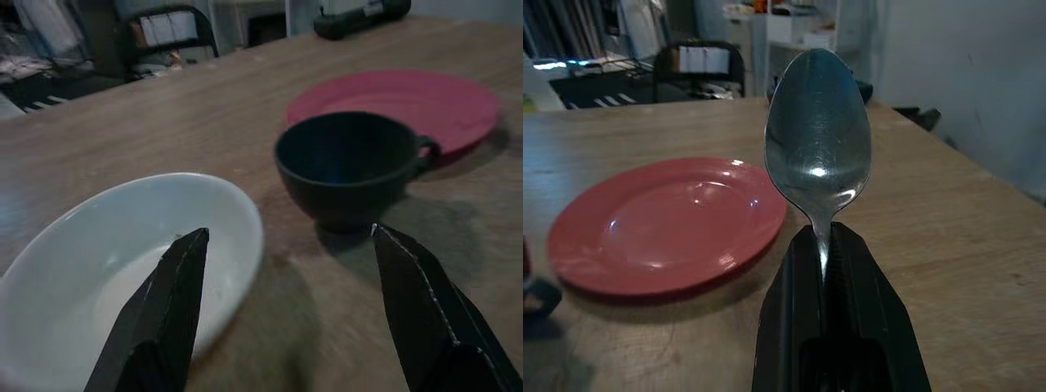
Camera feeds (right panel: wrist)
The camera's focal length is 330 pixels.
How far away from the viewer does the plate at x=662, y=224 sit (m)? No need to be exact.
~0.31 meters
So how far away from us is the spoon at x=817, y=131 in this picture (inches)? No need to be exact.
~5 inches
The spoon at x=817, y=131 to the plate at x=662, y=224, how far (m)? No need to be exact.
~0.24 meters
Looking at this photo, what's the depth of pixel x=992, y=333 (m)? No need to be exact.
~0.21 meters
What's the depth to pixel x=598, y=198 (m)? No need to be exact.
~0.34 meters
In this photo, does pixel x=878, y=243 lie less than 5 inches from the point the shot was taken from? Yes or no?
no
